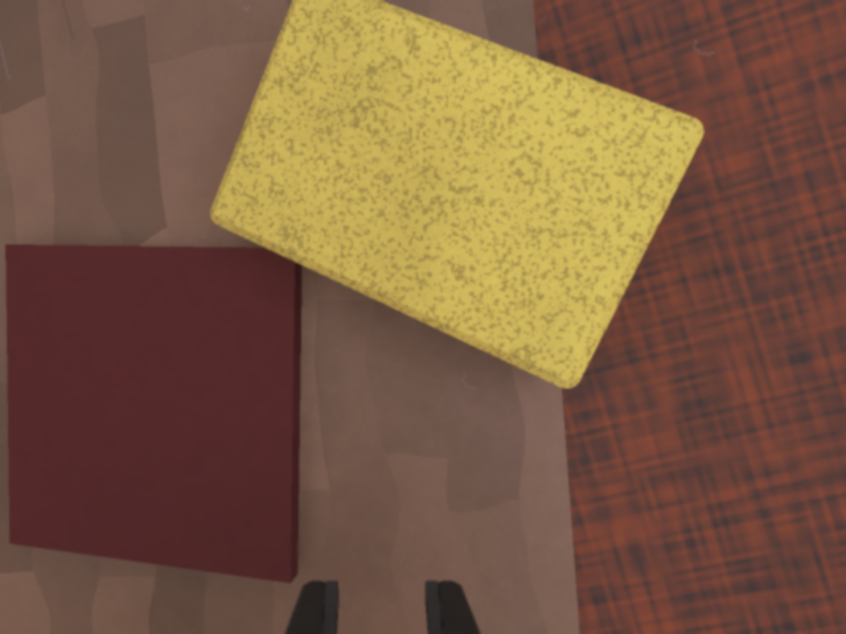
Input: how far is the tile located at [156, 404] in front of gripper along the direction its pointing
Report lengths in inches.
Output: 3.0
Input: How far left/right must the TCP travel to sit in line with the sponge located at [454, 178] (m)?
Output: right 0.014
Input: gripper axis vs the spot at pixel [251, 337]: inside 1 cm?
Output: no
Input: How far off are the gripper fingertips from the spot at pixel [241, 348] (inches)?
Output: 3.4
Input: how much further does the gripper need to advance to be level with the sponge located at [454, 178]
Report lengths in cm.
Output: 5.0
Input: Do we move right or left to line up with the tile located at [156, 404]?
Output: left
